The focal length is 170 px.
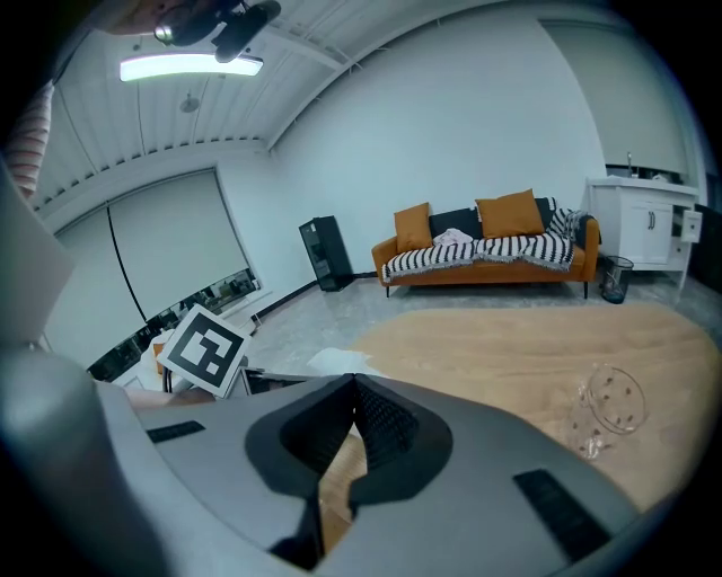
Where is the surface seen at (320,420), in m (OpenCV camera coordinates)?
(-0.019, 0.070, 0.078)

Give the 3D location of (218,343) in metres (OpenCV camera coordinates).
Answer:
(-0.125, 0.047, 0.126)

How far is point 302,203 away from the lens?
2.518 m

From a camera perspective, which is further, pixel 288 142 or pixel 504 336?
pixel 288 142

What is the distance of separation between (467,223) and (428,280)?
71.7 centimetres

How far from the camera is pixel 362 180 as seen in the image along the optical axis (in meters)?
1.842

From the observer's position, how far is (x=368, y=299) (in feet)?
5.984

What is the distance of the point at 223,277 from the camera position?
218.1 cm

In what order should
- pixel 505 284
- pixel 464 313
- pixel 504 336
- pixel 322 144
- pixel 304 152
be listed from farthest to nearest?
pixel 304 152 > pixel 322 144 > pixel 505 284 > pixel 464 313 > pixel 504 336

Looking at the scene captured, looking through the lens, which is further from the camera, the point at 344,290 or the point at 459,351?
the point at 344,290

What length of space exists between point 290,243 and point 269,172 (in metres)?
1.323

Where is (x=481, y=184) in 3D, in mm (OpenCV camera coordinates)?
(1134, -977, 1191)

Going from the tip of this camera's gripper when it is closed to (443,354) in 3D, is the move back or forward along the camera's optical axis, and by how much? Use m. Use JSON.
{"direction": "forward", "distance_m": 0.213}

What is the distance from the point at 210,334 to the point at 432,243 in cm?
169.1

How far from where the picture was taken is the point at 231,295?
227.5 cm

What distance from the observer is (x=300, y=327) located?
5.596 feet

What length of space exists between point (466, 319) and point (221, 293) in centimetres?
290.0

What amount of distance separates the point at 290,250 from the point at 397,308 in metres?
2.199

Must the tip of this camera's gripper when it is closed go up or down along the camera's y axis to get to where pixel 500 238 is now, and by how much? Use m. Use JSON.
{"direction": "up", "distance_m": 0.467}

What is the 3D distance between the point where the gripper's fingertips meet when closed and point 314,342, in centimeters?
135.9

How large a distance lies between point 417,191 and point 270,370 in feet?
7.033

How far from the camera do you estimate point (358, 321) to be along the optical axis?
1.449 m

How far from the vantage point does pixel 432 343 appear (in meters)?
0.361

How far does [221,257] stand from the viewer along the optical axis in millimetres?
2147

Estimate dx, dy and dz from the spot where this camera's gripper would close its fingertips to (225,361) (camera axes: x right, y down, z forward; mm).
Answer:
(-110, 9, 17)

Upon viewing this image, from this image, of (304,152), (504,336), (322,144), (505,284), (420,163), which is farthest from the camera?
(304,152)

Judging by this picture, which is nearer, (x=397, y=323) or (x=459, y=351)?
(x=459, y=351)
